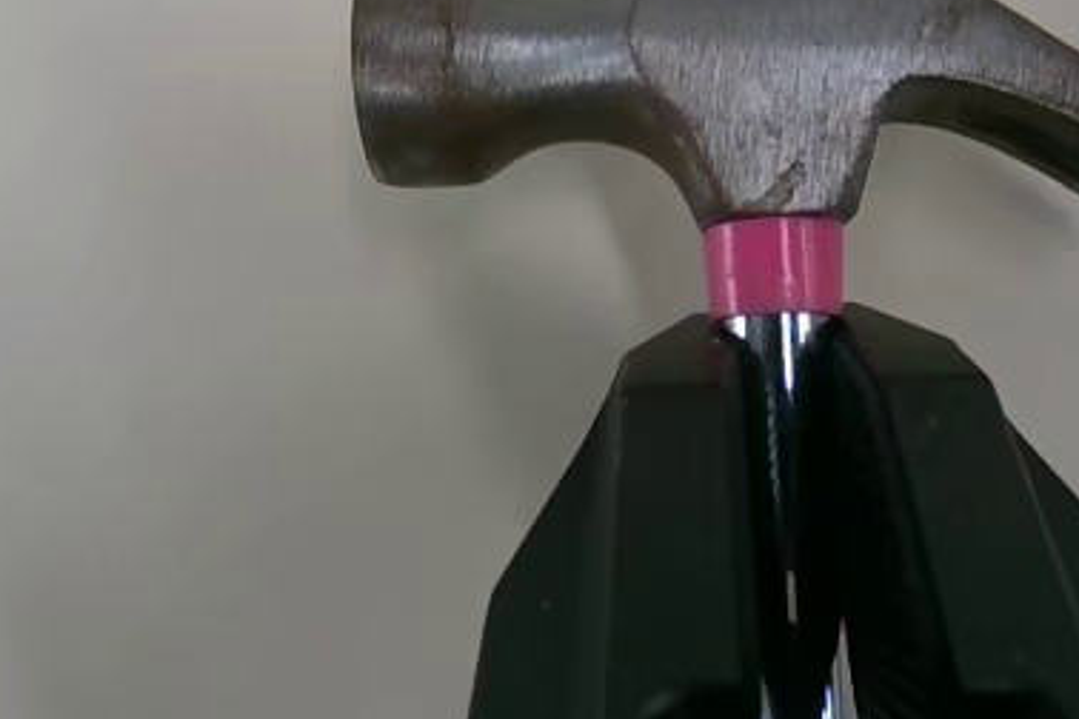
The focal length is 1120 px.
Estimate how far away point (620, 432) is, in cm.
7.3
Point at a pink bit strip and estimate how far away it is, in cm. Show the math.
Position in the image: (763, 263)
Endpoints: (706, 269), (843, 263)
Apparent size = √((843 - 706)² + (269 - 263)²) = 137 px
Actual size ≈ 1.1 cm
Distance = focal length × actual size / apparent size = 1120 × 1.1 / 137 = 9.0 cm
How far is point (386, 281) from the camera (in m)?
0.127
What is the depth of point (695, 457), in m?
0.070
